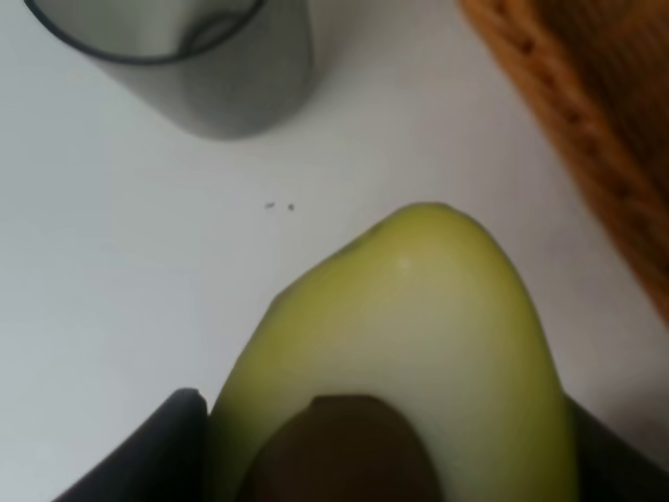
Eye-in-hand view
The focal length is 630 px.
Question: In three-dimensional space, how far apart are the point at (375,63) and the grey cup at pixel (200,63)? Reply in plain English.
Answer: The distance is about 4.3 inches.

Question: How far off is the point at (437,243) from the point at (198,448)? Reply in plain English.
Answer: Approximately 2.1 inches.

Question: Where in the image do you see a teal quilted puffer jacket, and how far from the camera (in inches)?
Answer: The camera can't see the teal quilted puffer jacket from here.

